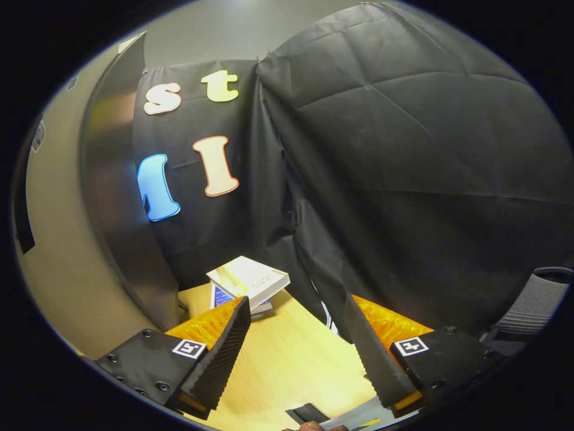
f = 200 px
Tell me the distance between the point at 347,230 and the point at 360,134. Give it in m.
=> 0.394 m
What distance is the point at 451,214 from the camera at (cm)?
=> 34.9 cm
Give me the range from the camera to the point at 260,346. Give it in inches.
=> 15.1 in
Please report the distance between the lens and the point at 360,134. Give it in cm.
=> 50.3 cm
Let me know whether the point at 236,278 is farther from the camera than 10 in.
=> yes
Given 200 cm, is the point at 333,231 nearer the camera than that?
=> yes
